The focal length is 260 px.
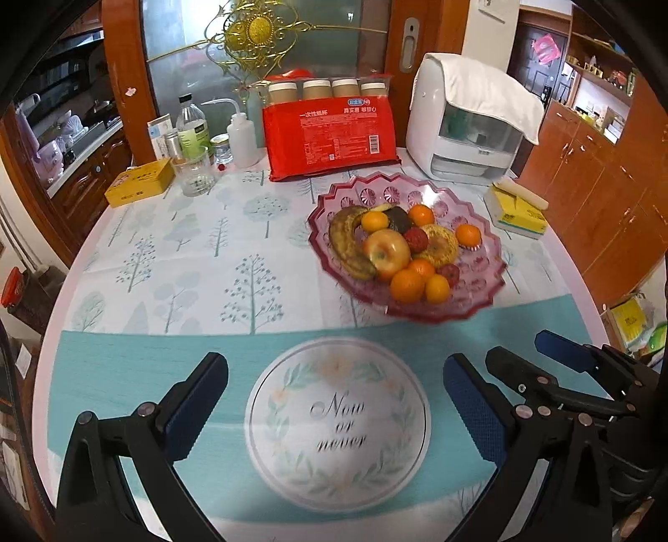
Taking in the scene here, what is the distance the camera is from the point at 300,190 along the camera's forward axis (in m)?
0.469

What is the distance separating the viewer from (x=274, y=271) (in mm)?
355

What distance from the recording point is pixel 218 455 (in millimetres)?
212

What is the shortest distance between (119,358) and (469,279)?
0.508m

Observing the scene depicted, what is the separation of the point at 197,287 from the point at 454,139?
1.788 feet

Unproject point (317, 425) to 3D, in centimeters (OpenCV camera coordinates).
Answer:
(-1.5, 15.1, 24.2)

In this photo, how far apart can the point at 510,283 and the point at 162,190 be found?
73.7 centimetres

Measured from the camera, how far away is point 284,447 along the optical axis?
0.739 feet

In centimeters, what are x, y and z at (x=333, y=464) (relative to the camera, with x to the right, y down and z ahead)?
(0.1, 18.7, 21.7)

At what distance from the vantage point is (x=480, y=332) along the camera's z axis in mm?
310

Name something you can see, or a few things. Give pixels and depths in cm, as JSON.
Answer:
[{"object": "pink bowl", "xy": [476, 267], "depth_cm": 32.6}, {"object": "printed plate", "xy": [288, 454], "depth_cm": 22.1}]

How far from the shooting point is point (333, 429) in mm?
239

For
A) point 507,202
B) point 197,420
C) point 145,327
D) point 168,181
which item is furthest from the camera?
point 168,181

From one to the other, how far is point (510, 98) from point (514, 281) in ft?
1.255

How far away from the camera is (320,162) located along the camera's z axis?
0.464 metres

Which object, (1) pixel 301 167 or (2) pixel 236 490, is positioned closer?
(2) pixel 236 490

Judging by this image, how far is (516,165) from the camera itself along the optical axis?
7.007 feet

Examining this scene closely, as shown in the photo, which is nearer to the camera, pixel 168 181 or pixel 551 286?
pixel 551 286
